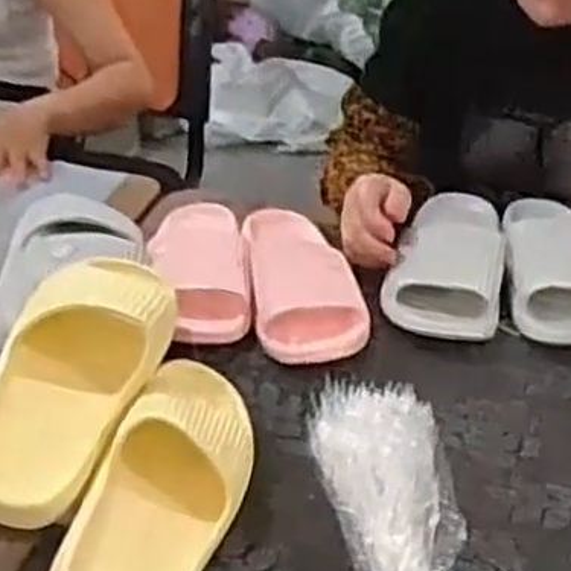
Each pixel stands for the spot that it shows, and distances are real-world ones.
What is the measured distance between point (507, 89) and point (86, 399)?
68.7 cm

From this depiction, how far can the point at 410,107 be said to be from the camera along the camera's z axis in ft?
3.943

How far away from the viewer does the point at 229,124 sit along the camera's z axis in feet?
9.493

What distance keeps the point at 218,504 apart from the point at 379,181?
449mm

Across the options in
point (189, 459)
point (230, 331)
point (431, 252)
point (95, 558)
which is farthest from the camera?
point (431, 252)

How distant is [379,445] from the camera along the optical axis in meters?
0.748

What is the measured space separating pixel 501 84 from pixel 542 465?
538 millimetres

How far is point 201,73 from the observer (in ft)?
5.742

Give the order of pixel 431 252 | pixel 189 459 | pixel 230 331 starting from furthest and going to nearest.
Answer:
pixel 431 252
pixel 230 331
pixel 189 459

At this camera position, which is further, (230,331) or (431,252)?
(431,252)

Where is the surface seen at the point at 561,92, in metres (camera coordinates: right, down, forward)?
(0.317, -0.221, 1.149)

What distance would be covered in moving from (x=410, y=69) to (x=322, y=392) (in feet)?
1.688

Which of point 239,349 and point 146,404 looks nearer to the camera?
point 146,404

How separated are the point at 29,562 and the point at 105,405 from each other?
0.117 meters

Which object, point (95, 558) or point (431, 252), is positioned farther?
point (431, 252)

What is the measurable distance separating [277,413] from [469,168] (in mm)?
490

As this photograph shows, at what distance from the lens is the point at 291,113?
2920 millimetres

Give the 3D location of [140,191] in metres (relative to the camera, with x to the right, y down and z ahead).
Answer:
(-0.164, -0.106, 1.178)

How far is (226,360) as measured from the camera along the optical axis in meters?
0.892

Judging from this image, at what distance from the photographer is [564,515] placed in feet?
2.395

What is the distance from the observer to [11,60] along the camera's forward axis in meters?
1.503

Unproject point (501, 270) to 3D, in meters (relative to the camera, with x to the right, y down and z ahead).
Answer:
(0.211, -0.015, 0.964)

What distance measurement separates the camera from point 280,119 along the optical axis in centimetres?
294.3
